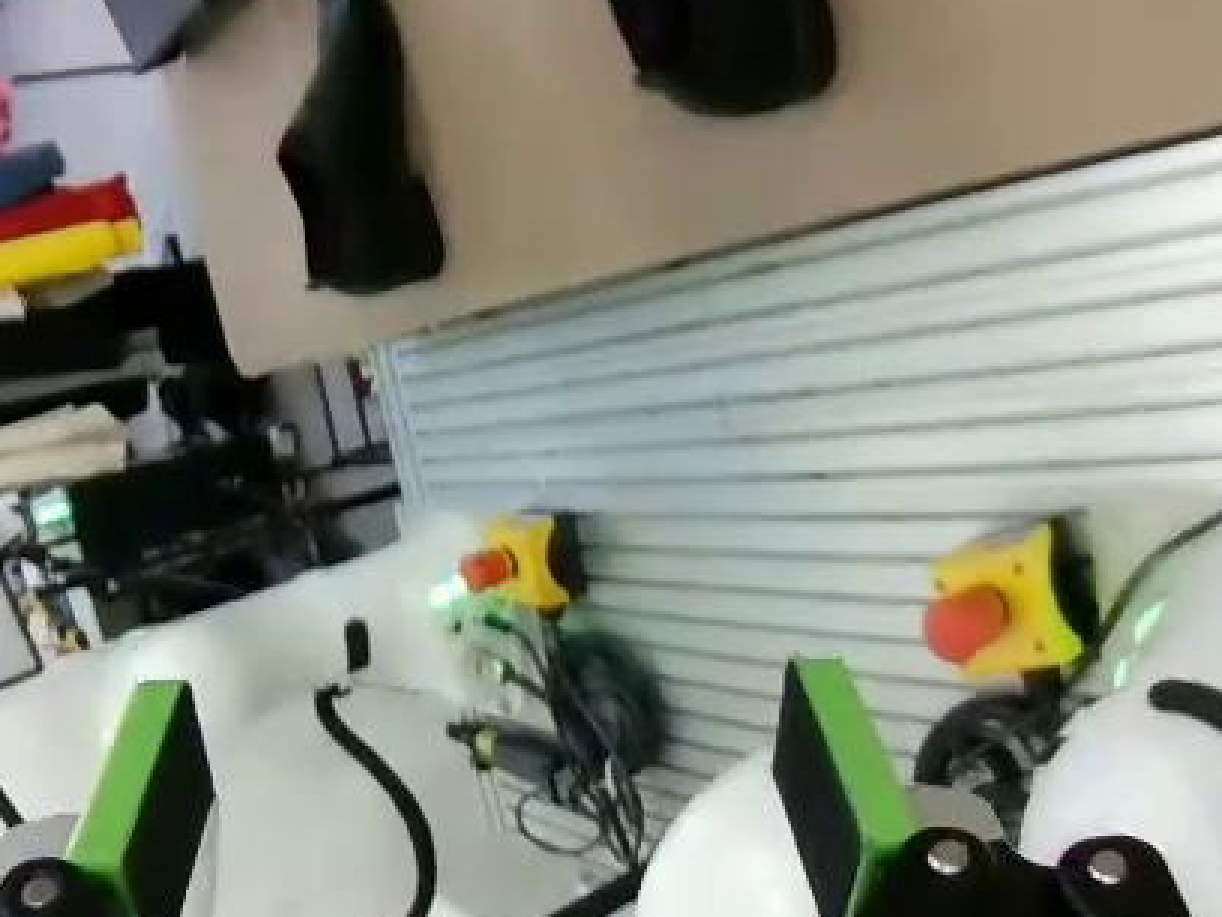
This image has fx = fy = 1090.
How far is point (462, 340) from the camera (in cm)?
107.6
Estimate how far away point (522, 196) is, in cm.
72.2
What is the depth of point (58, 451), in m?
2.082
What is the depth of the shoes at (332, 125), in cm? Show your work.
True size ≈ 9.0 cm
Edge pixels: (284, 136), (404, 111)
Apparent size = √((404 − 284)² + (136 − 111)²) = 123 px
Depth = focal length × true size ÷ apparent size = 1090 × 9.0 ÷ 123 = 79.8 cm
